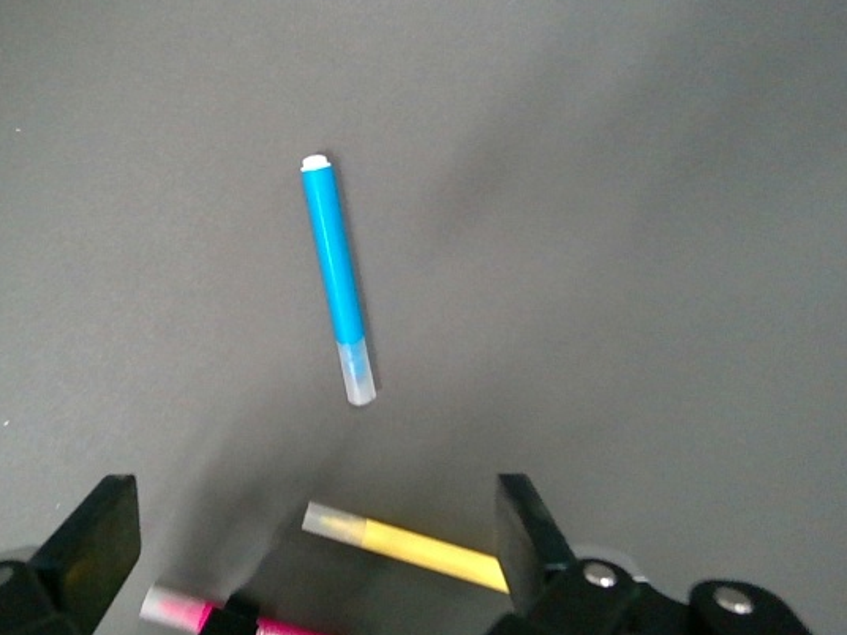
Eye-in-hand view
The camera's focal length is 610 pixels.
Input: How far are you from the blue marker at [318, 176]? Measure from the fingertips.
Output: Around 18.0 cm.
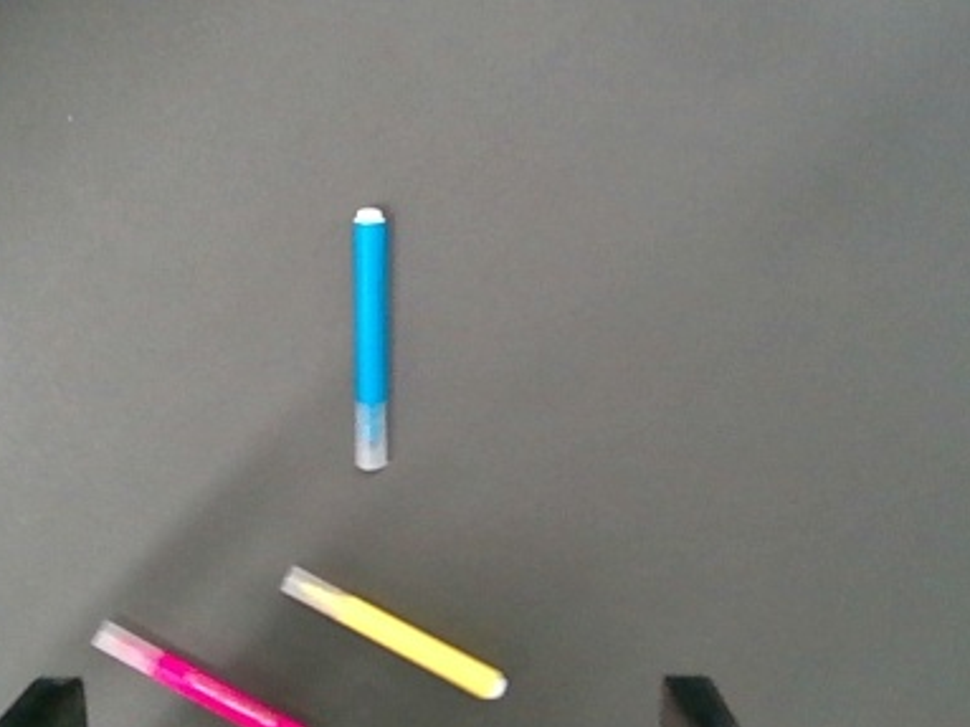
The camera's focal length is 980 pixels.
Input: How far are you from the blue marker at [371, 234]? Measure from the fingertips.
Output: Around 34.0 cm.
